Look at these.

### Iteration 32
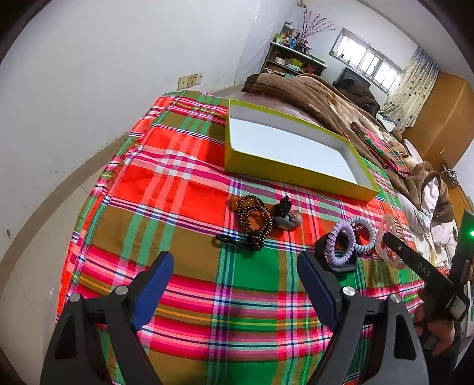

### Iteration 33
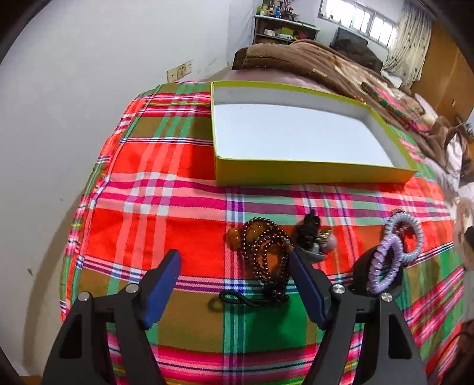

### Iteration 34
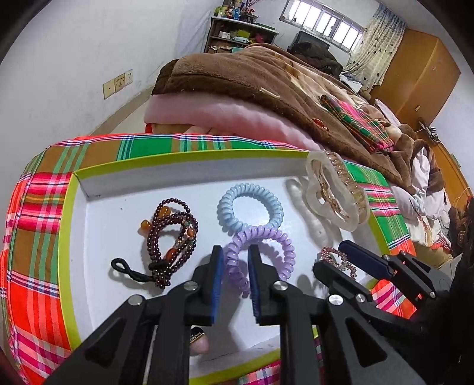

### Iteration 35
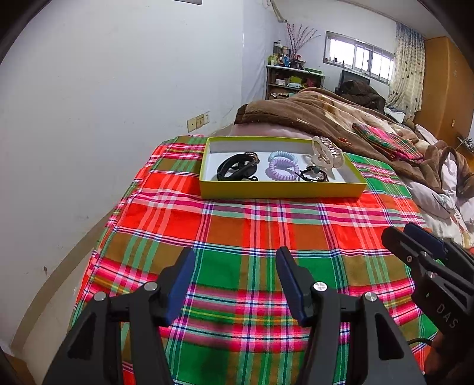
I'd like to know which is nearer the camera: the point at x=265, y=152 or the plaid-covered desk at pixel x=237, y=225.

The plaid-covered desk at pixel x=237, y=225

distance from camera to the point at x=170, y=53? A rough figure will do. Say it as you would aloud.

Seven hundred eight millimetres

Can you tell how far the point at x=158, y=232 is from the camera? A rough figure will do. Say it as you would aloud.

Two hundred fifteen millimetres

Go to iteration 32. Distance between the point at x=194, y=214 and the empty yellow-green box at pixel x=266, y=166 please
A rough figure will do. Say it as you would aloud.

Ninety-eight millimetres

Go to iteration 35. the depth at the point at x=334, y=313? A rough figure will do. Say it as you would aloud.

Fifty-five millimetres

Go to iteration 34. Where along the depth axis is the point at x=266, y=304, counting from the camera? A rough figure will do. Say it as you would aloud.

Sixty-nine millimetres

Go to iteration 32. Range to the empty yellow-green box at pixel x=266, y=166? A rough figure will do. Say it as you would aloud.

Two hundred two millimetres

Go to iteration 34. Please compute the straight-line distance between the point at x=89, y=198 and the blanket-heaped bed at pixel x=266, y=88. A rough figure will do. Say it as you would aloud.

Three hundred thirty-nine millimetres

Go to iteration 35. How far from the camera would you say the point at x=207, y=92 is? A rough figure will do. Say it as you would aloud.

One thousand one hundred forty-two millimetres

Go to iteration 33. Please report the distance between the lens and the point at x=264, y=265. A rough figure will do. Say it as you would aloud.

One hundred sixteen millimetres

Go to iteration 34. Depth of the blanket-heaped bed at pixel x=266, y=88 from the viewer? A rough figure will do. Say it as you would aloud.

Two hundred ninety-nine millimetres

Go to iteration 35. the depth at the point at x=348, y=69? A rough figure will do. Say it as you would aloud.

One thousand five hundred ninety-eight millimetres

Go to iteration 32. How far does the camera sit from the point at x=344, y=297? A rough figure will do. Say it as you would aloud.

Sixty-three millimetres

